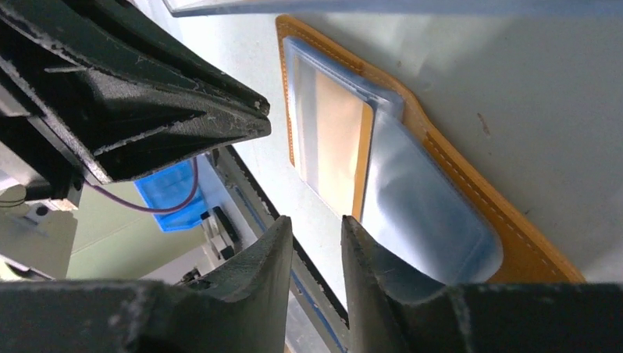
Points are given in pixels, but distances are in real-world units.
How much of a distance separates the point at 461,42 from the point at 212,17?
19.9cm

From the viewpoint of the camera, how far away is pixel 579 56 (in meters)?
0.073

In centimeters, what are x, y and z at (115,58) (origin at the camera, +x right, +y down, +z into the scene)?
(-7.0, -4.2, 12.0)

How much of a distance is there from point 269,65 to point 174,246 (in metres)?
1.963

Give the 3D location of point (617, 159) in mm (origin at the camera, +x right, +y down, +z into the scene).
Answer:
(71, -4, 76)

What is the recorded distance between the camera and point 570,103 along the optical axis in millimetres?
79

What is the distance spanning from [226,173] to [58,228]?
734 mm

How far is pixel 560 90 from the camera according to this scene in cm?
7.9

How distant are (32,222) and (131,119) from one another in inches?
36.19

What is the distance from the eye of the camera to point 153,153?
0.163 meters

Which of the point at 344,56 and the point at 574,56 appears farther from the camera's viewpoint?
the point at 344,56

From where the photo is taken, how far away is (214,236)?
36.01 inches

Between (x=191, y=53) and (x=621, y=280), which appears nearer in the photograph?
(x=621, y=280)

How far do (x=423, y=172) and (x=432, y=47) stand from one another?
0.145 feet

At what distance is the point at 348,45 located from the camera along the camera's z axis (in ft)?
0.445

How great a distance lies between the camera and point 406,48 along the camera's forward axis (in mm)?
112

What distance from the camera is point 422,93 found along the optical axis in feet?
0.378

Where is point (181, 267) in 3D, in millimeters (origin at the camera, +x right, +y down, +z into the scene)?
(-768, 538, 1987)

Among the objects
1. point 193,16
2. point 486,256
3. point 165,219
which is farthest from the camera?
point 165,219

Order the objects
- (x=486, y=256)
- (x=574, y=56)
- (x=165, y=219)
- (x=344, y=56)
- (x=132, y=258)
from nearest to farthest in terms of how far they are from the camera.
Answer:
(x=574, y=56), (x=486, y=256), (x=344, y=56), (x=165, y=219), (x=132, y=258)

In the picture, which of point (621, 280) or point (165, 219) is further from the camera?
point (165, 219)

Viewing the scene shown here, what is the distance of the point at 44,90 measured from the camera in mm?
116

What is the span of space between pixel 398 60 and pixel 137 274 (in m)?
2.146
